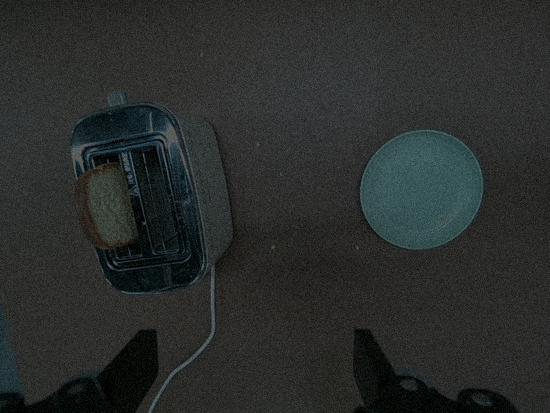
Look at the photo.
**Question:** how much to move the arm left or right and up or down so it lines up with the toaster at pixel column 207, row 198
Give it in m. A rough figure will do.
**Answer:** left by 0.09, up by 0.05

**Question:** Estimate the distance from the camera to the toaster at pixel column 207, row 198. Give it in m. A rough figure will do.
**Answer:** 0.46

